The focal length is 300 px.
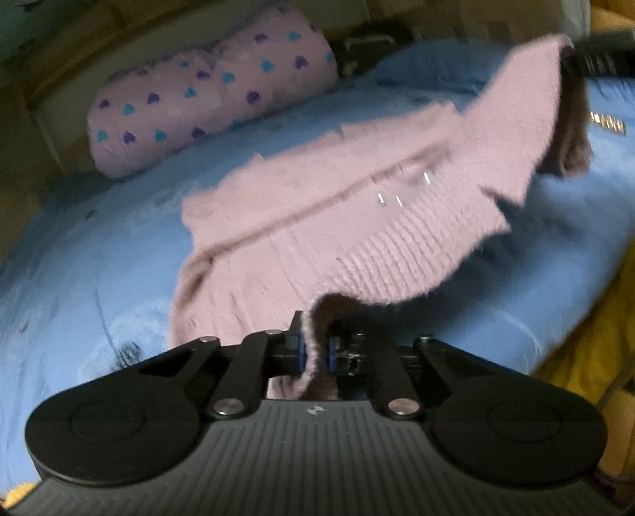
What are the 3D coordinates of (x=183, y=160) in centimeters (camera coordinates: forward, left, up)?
(74.8, 37.9, 25.4)

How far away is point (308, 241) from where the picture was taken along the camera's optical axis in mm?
274

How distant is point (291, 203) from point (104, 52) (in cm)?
146.2

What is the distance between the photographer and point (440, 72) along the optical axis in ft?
2.206

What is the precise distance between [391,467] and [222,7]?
1.642 meters

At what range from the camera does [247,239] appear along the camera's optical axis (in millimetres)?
311

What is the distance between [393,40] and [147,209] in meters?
1.281

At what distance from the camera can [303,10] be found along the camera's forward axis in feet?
3.831

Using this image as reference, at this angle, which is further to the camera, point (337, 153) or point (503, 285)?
point (337, 153)

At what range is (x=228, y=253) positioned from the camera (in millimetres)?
301

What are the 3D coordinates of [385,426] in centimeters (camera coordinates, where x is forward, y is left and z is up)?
(5.4, -1.4, -3.7)

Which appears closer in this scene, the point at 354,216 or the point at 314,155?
the point at 354,216

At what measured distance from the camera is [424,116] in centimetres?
44.6

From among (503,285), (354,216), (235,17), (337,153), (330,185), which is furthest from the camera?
(235,17)

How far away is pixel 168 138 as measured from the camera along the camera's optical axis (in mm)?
789

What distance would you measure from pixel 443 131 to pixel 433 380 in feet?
1.264

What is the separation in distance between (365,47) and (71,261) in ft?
4.491

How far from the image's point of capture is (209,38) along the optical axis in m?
1.104

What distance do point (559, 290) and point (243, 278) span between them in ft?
0.824

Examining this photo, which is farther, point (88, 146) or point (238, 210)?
point (88, 146)

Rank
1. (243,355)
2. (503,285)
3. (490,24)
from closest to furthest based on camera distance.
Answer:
1. (243,355)
2. (503,285)
3. (490,24)

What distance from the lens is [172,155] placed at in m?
0.841

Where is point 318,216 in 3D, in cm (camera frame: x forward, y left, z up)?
(30.8, 0.1, 3.5)
